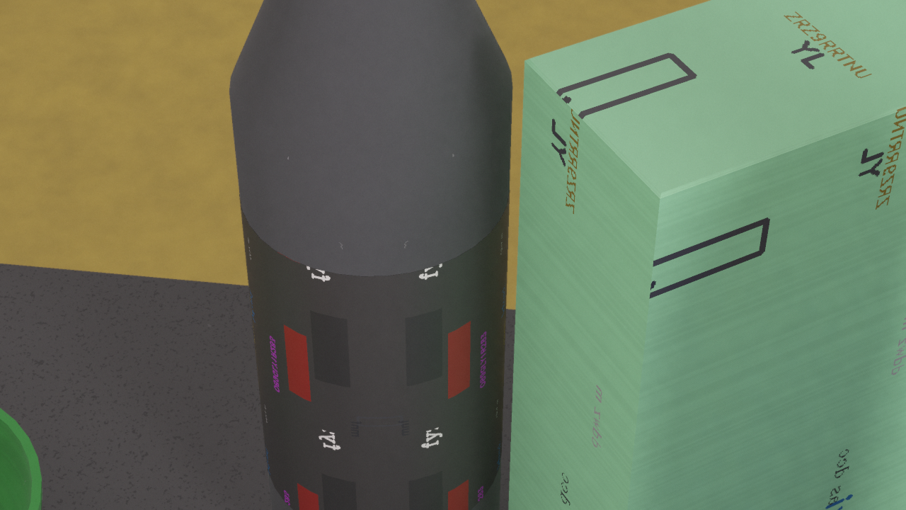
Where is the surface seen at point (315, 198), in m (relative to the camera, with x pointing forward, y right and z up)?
(0.455, -0.035, 0.015)

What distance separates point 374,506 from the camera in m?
0.533

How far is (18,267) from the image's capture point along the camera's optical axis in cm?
69.5

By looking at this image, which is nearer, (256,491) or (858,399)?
(858,399)

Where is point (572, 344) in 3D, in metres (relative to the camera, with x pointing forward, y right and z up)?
(0.463, 0.031, -0.023)

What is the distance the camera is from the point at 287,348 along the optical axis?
501mm

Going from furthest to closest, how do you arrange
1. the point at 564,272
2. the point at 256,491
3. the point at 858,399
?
the point at 256,491
the point at 858,399
the point at 564,272

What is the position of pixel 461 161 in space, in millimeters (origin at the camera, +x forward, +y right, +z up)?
(455, 2, 24)

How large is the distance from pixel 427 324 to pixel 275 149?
0.069 m

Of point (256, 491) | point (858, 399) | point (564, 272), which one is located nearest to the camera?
point (564, 272)

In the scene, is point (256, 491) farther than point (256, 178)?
Yes

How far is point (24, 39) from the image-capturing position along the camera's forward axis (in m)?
2.406

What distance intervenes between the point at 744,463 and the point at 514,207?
5.471 ft

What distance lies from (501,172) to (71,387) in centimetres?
23.9

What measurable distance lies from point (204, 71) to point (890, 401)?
6.325 feet

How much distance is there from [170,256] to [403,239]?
164.5 centimetres

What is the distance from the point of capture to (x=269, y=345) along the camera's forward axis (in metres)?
0.509

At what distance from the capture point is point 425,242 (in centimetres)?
46.6

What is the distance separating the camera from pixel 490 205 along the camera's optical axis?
477 millimetres

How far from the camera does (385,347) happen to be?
19.21 inches

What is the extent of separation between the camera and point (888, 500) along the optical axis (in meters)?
0.535

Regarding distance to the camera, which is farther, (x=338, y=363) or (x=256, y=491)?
(x=256, y=491)
